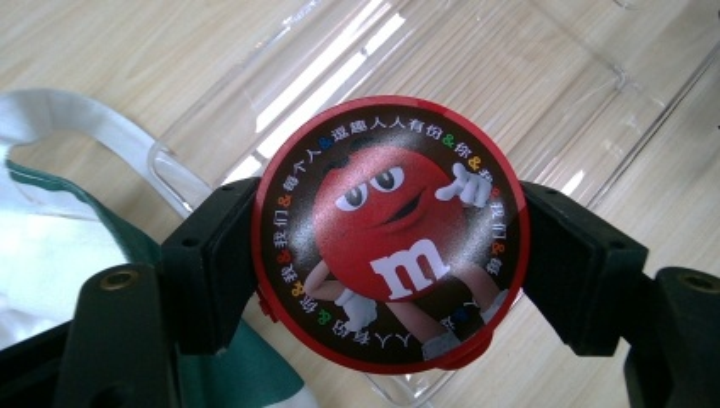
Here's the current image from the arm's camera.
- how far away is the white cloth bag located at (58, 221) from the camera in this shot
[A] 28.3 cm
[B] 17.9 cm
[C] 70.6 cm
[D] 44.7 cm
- B
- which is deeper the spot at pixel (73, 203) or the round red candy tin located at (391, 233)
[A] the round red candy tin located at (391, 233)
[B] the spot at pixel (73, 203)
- B
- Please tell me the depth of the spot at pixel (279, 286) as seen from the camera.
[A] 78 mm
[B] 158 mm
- A
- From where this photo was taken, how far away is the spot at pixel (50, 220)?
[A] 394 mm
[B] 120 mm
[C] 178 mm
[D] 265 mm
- C
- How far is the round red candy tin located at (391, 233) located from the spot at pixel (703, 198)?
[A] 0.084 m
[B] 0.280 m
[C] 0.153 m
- B
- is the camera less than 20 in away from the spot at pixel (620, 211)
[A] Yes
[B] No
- A
